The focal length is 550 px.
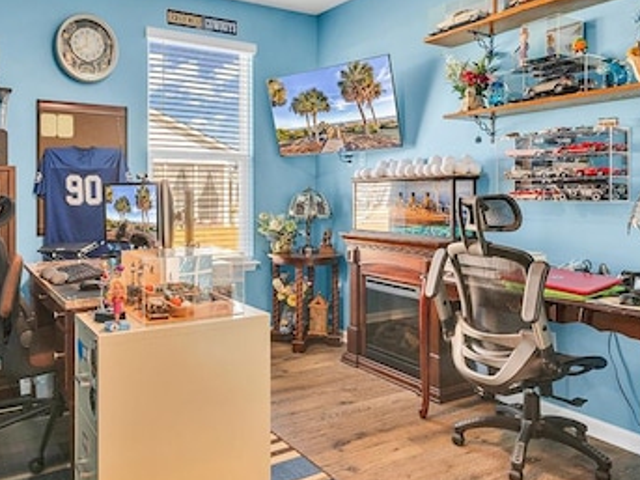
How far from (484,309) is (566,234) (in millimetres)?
914

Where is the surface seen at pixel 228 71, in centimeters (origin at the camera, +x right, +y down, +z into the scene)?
(-81, -148, 462)

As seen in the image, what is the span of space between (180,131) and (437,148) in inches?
81.0

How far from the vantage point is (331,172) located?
5026mm

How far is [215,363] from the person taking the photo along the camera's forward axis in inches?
79.5

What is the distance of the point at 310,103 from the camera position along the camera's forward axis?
4555 mm

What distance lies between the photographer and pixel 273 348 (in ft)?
14.9

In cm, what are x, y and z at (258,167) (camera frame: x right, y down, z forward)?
(-57, -66, 485)

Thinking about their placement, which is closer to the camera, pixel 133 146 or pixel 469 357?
pixel 469 357

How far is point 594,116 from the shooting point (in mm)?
3090

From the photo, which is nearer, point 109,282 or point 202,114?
point 109,282

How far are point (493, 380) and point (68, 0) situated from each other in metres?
3.71

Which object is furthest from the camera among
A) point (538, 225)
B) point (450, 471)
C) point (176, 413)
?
point (538, 225)

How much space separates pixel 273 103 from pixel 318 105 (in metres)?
0.46

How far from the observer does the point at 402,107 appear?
4317 millimetres

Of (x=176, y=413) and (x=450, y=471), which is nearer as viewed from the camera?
(x=176, y=413)

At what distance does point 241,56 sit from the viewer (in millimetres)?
4691

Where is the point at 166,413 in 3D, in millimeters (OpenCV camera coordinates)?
(-548, 609, 1932)

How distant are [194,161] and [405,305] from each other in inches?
81.9

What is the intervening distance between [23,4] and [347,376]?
3.48 meters

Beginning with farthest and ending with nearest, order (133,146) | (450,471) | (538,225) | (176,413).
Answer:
(133,146)
(538,225)
(450,471)
(176,413)

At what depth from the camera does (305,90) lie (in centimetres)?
456

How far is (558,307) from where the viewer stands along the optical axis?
8.77 feet
